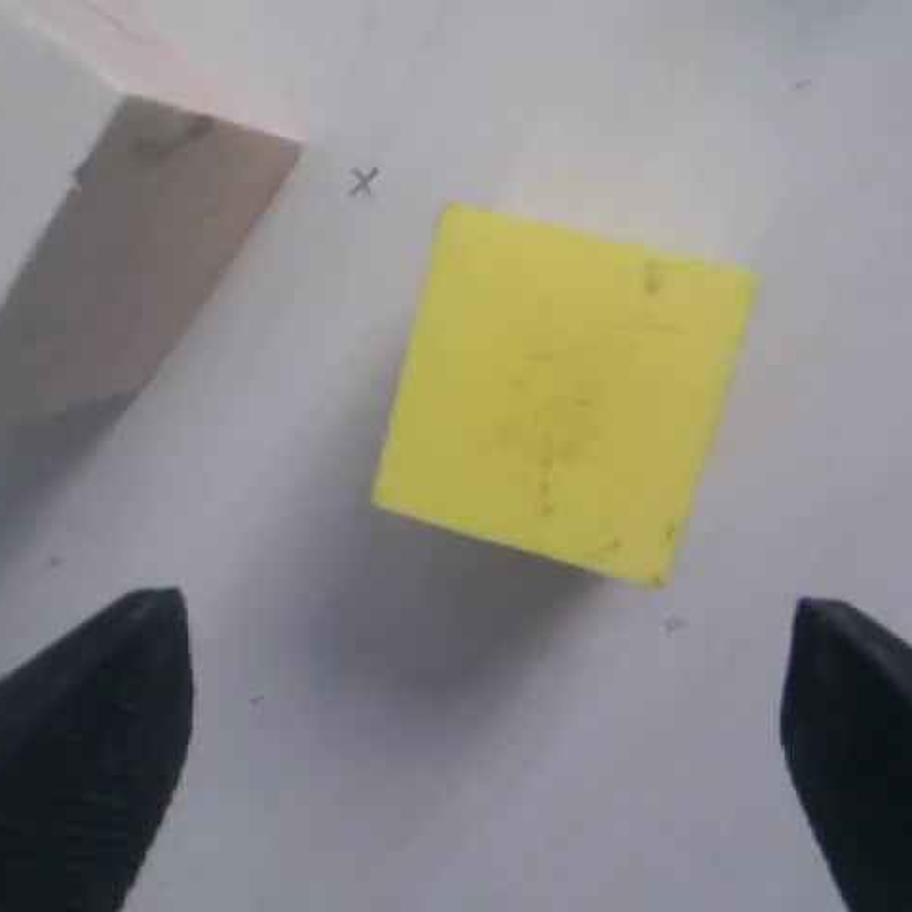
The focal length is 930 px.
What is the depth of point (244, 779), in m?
0.267
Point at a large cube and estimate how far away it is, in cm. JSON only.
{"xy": [76, 185], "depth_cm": 16.5}
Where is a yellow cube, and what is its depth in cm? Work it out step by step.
Pixel: (565, 379)
Edges: (524, 547), (602, 239)
Size in the image = √((602 - 524)² + (547 - 239)²) = 318 px
Real size ≈ 5.8 cm
Distance from the camera = focal length · real size / size in the image = 930 · 5.8 / 318 = 17.0 cm
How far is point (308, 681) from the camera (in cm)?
25.8
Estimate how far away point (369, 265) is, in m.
0.238
